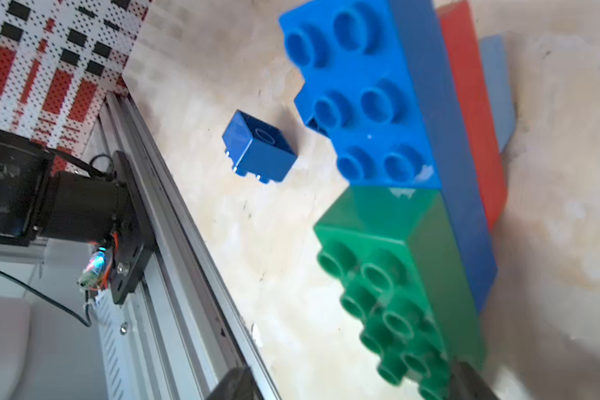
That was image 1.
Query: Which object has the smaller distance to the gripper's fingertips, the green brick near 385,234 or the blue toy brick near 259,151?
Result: the green brick
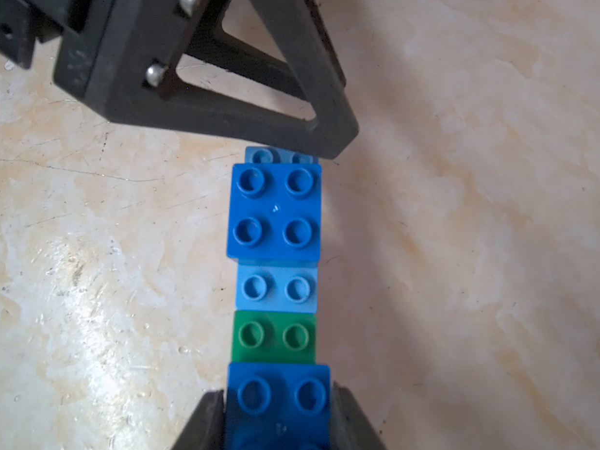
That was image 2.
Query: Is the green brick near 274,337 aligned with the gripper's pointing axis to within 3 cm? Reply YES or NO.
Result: YES
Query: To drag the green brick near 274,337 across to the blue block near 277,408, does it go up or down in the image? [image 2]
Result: down
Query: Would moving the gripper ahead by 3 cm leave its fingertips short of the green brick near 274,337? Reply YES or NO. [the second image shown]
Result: NO
